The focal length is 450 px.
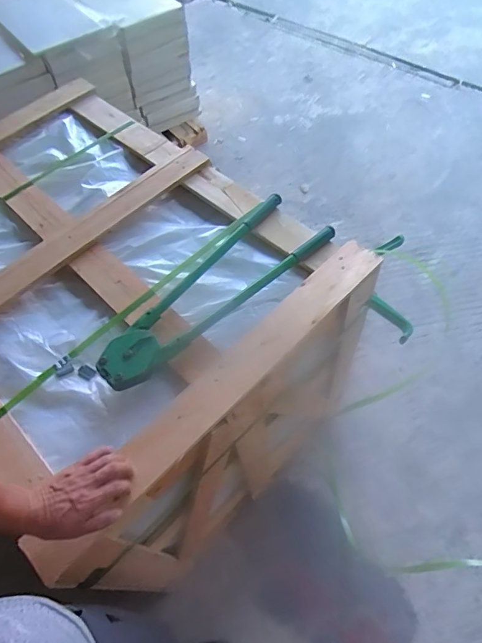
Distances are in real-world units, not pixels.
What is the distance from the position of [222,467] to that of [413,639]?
726mm

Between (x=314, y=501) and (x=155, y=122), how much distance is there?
2.020m

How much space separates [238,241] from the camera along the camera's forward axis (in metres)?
0.923

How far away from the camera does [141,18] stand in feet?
6.613

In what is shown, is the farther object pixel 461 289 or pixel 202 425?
pixel 461 289

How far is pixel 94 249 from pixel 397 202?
160.7 cm

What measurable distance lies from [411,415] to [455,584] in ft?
1.689

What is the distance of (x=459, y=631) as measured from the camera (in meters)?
1.177

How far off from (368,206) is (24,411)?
1.771 metres

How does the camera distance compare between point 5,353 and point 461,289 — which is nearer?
point 5,353

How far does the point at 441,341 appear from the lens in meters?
1.700

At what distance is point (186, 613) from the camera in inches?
48.97

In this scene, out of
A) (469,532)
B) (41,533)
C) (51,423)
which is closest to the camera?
(41,533)

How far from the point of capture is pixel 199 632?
1221 millimetres

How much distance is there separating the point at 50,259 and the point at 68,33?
70.15 inches

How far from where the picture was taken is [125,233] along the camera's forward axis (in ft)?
3.286

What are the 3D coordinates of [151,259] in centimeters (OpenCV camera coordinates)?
(-19.2, -13.2, 95.3)

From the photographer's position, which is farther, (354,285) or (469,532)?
(469,532)

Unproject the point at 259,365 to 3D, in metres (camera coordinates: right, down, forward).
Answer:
(0.032, 0.074, 0.748)

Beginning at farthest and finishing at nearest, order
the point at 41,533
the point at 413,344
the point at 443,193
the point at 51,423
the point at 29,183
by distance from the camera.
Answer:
the point at 443,193, the point at 413,344, the point at 29,183, the point at 51,423, the point at 41,533

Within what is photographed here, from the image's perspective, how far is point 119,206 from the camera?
98.4 centimetres

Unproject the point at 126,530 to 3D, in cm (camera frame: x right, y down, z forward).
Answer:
(-19.4, 35.6, 75.9)

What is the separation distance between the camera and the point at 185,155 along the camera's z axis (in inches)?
41.80
